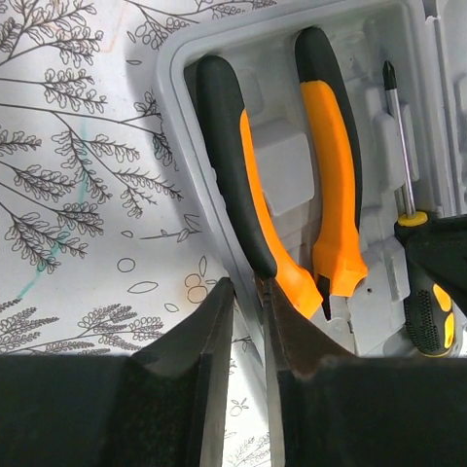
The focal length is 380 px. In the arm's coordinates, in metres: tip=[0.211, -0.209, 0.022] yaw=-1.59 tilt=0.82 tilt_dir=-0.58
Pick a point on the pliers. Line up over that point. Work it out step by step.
Pliers: pixel (339, 267)
Spot straight below the gripper: (246, 285)
Error right in the image ≈ 0.037 m
Error up in the image ≈ 0.005 m
Image right, in the arm's axes = (cos(yaw), sin(yaw)) = (cos(-1.59), sin(-1.59)) = (-0.019, -1.000)
Image up, in the arm's axes = (-sin(yaw), cos(yaw)) = (1.000, -0.019)
Move = error right × image right + error up × image up = 0.037 × (-0.019, -1.000) + 0.005 × (1.000, -0.019) = (0.004, -0.037) m
New position = tip + move = (0.211, -0.209) + (0.004, -0.037) = (0.215, -0.246) m
Distance to move = √(0.004² + (-0.037)²) = 0.037 m
Lined up already (within 0.02 m)? 0.037 ≥ 0.02, so no
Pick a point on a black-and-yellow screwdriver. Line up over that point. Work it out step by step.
Black-and-yellow screwdriver: pixel (430, 318)
Spot straight below the gripper: (246, 285)
Error right in the image ≈ 0.101 m
Error up in the image ≈ -0.031 m
Image right, in the arm's axes = (cos(yaw), sin(yaw)) = (cos(-1.59), sin(-1.59)) = (-0.019, -1.000)
Image up, in the arm's axes = (-sin(yaw), cos(yaw)) = (1.000, -0.019)
Move = error right × image right + error up × image up = 0.101 × (-0.019, -1.000) + (-0.031) × (1.000, -0.019) = (-0.033, -0.100) m
New position = tip + move = (0.211, -0.209) + (-0.033, -0.100) = (0.178, -0.309) m
Distance to move = √((-0.033)² + (-0.100)²) = 0.105 m
Lined up already (within 0.02 m)? 0.105 ≥ 0.02, so no
